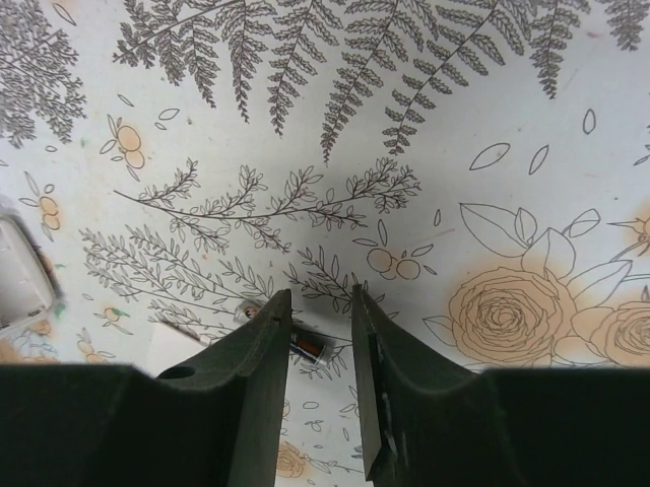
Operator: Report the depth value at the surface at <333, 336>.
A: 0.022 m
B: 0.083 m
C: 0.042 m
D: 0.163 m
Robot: D: 0.163 m
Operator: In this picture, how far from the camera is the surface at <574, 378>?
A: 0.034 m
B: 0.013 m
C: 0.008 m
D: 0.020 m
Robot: A: 0.034 m
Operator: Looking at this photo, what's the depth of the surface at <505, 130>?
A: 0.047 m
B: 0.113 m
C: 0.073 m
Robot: B: 0.113 m
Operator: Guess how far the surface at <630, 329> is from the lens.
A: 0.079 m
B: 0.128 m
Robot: B: 0.128 m
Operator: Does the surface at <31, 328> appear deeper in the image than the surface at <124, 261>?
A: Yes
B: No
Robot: A: Yes
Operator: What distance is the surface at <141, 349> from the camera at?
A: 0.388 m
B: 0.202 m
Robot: B: 0.202 m
